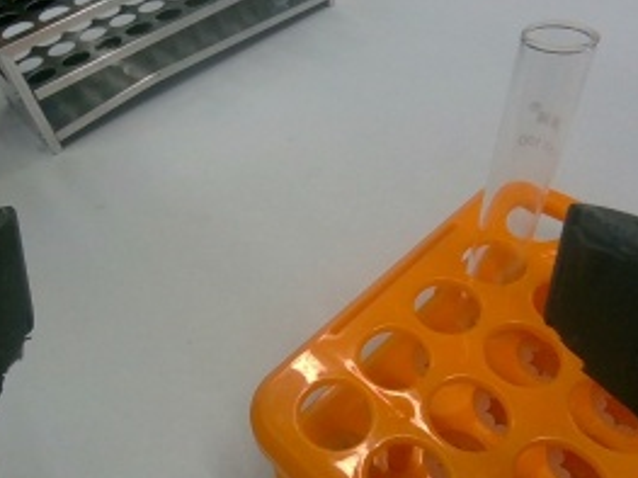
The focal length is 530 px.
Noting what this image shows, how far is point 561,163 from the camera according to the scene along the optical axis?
0.858 ft

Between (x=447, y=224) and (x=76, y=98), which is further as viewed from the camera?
(x=76, y=98)

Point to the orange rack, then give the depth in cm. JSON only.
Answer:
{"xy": [413, 411], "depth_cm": 13.4}

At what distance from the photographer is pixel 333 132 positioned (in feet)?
0.979

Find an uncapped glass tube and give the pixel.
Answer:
[542, 120]

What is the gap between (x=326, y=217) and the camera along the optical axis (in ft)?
0.829

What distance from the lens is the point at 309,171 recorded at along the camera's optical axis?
0.277m

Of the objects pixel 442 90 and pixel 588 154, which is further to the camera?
pixel 442 90

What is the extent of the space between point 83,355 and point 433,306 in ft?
0.472

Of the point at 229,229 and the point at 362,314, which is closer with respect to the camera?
the point at 362,314

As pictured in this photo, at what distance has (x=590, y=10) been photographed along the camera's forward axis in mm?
357

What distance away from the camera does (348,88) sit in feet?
1.075

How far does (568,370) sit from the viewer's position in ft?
0.453

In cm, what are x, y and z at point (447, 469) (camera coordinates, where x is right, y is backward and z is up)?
(2.8, -12.4, -5.2)

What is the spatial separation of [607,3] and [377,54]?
0.149 metres

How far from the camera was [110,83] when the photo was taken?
0.329 meters

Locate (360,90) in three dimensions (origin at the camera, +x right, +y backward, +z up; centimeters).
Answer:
(2.4, -32.4, 9.0)

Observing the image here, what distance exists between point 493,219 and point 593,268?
0.073 metres
